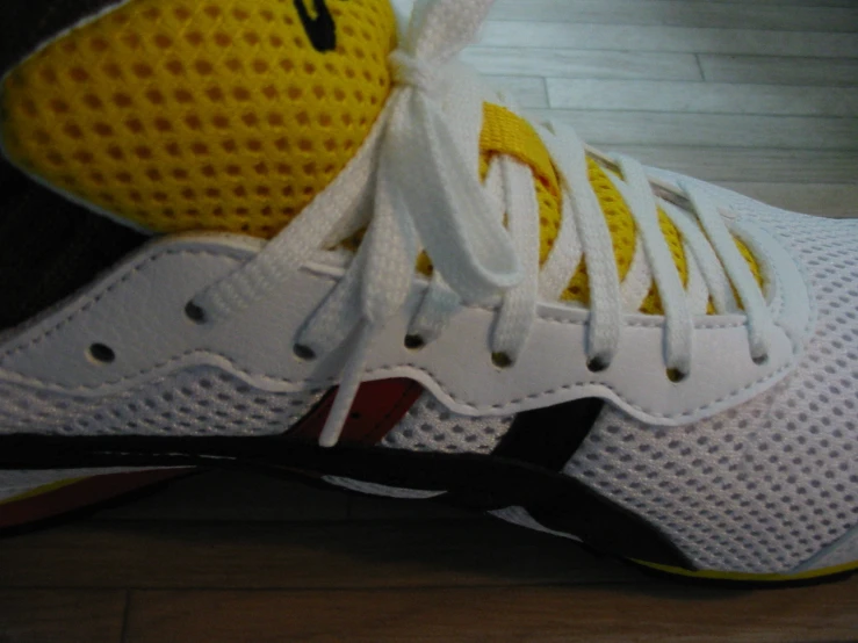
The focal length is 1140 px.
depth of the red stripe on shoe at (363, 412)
226 mm.
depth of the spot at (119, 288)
203 mm.
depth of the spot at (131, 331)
208 mm.
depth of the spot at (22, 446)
227 mm.
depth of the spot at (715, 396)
233 mm.
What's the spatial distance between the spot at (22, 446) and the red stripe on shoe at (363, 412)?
68 mm.
